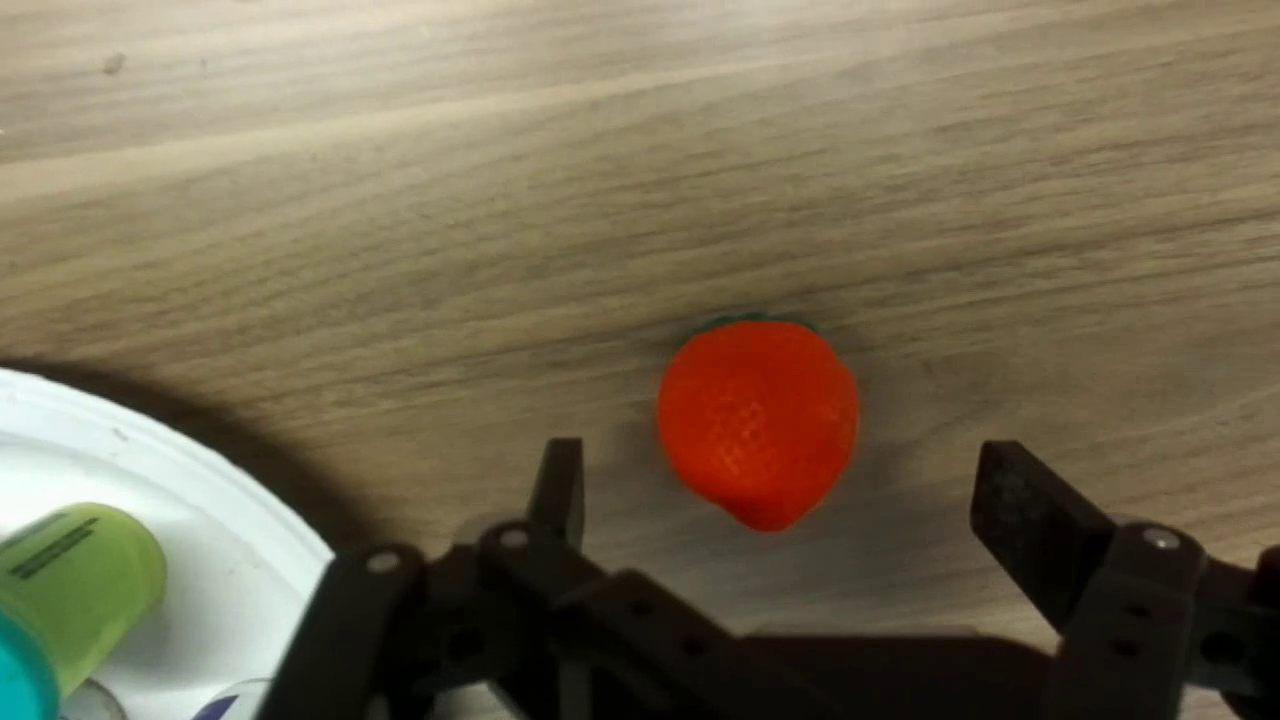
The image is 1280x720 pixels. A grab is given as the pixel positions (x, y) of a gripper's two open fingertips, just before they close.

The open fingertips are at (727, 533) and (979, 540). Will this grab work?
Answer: No

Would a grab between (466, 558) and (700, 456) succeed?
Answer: No

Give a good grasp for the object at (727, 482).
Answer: [[621, 443], [882, 345]]

